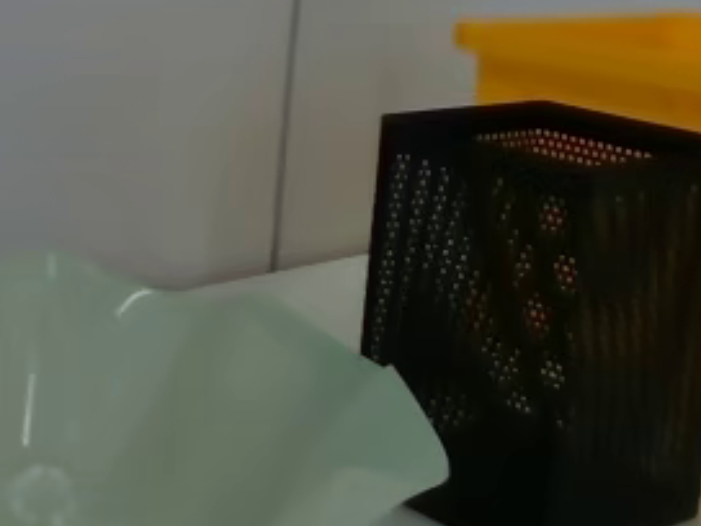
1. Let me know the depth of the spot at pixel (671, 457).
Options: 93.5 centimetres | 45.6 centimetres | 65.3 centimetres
45.6 centimetres
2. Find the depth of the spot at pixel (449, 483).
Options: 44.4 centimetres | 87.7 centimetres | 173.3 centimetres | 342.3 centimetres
44.4 centimetres
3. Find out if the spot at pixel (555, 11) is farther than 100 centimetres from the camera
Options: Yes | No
No
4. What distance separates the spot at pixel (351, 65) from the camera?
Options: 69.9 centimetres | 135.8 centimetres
69.9 centimetres
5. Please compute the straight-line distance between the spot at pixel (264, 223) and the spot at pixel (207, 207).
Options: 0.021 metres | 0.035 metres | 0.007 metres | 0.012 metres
0.035 metres
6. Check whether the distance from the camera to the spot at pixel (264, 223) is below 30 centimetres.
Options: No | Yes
No
